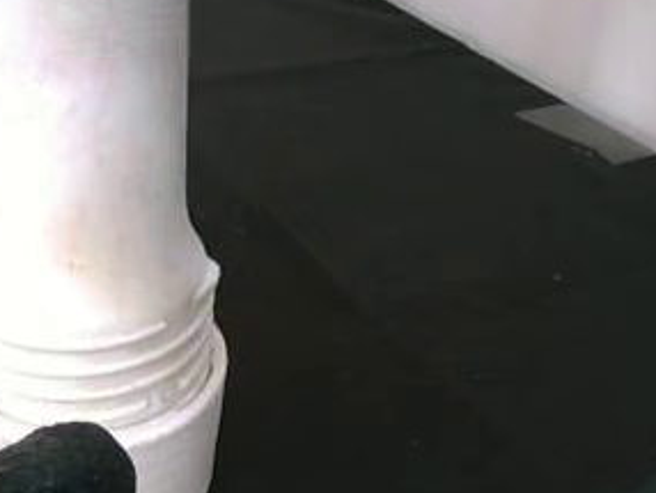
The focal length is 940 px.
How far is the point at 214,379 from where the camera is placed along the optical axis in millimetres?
211

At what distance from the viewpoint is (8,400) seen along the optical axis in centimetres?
18.9

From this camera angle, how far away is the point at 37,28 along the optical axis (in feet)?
0.52

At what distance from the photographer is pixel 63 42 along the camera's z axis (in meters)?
0.16

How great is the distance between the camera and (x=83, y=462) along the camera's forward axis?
3.54 inches
